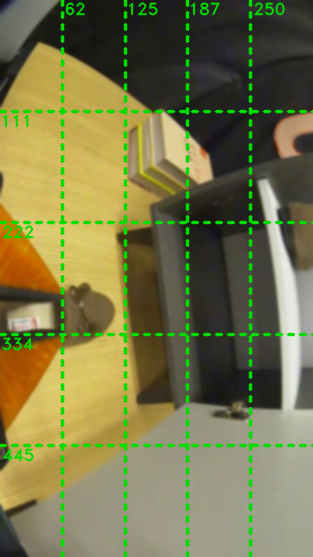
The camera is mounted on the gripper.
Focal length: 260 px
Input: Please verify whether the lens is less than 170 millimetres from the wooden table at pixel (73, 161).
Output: no
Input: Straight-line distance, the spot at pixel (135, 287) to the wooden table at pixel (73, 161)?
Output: Roughly 281 millimetres in a straight line.
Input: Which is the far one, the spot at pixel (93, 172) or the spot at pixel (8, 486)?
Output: Farther: the spot at pixel (93, 172)
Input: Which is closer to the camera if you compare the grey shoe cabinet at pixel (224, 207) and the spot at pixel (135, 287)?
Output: That's the grey shoe cabinet at pixel (224, 207).
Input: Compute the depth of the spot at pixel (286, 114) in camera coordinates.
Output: About 660 millimetres from the camera.
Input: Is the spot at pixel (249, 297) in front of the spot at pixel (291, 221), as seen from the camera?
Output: no
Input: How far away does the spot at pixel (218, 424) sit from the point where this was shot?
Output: The spot at pixel (218, 424) sits about 290 millimetres away.
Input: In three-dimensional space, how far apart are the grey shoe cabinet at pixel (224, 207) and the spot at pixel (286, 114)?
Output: About 643 millimetres.
